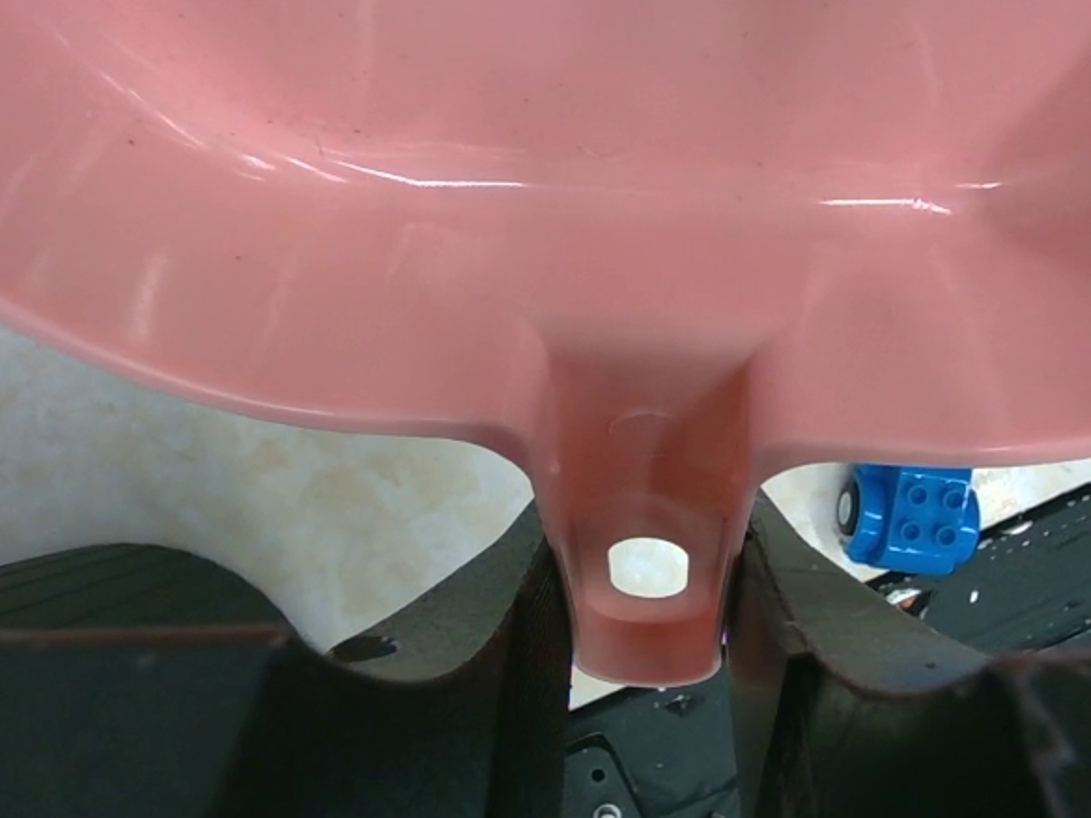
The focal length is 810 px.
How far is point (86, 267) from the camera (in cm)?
8.0
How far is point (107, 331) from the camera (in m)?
0.08
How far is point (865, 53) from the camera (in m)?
0.09
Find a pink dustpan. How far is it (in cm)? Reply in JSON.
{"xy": [677, 217], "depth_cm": 9.7}
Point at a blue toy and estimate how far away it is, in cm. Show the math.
Position in the image: (906, 507)
Endpoints: (837, 517), (979, 523)
Size in pixels = sqrt((979 - 837)^2 + (523 - 517)^2) = 142 px
Actual size ≈ 6.2 cm
Distance = focal length * actual size / size in pixels = 810 * 6.2 / 142 = 35.4 cm
